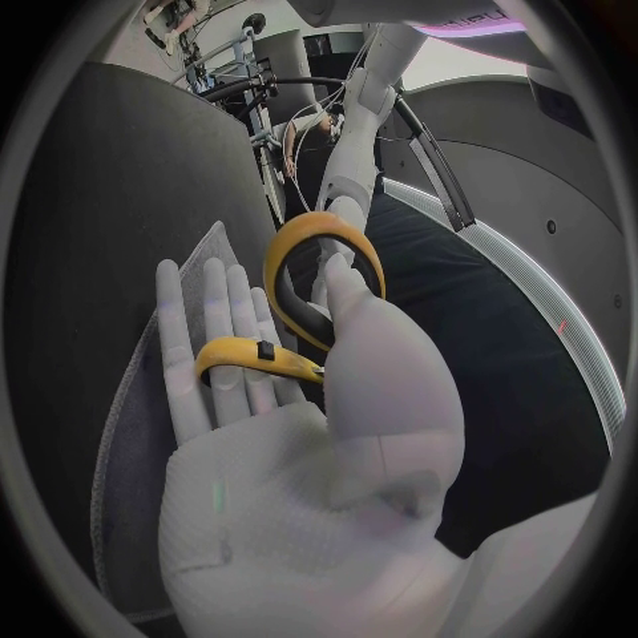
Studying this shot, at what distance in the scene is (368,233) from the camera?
5.941 ft

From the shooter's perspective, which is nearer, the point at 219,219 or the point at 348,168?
the point at 219,219

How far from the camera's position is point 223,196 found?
0.825 feet

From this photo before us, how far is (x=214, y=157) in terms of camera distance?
22.8 centimetres

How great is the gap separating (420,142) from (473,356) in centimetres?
88.8

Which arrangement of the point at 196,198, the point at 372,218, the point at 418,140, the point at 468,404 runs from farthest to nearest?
the point at 372,218
the point at 468,404
the point at 418,140
the point at 196,198

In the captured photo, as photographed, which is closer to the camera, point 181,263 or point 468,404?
point 181,263

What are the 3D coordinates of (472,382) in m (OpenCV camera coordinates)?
(0.803, 0.260, 0.679)

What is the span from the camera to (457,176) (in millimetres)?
1110

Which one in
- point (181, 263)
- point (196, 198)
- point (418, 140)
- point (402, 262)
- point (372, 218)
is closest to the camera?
point (181, 263)

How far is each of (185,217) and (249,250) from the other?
0.598 ft

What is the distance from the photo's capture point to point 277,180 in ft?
4.783

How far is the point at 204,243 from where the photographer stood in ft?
0.585

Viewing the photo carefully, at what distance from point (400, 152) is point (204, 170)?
2.584 m

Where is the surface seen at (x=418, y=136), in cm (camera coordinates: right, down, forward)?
(40.5, -57.1, 49.2)

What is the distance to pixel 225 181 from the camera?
26.1 cm

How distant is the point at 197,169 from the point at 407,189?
2.581 m

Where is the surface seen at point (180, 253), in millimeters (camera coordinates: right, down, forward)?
(-130, -50, 140)

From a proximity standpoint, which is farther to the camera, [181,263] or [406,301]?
[406,301]

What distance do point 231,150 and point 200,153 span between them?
0.163m

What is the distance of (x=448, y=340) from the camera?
2.805 feet

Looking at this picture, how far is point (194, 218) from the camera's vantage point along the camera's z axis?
6.61 inches

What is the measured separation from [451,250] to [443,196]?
1063mm
